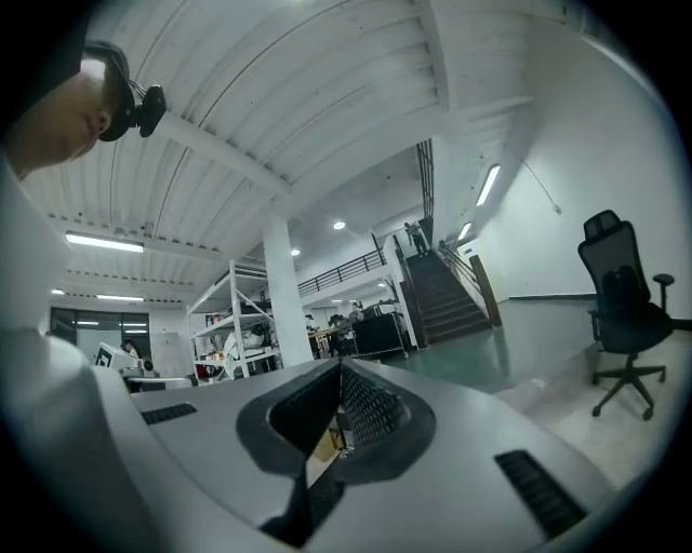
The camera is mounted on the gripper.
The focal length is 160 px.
Input: I need to know: is point column 438, row 312 over 100 cm from the camera? Write 1 for yes and 0 for no.
Output: 1
Input: How far does the camera sit from point column 207, row 368?
Output: 418 cm
Input: depth of point column 203, row 280
Output: 322 cm
Input: I need to know which is nearer the camera, point column 325, row 255 or point column 340, row 329.
Output: Point column 340, row 329
Input: Seen from the camera, which is farther off, point column 448, row 345 or point column 363, row 164?
Output: Point column 448, row 345
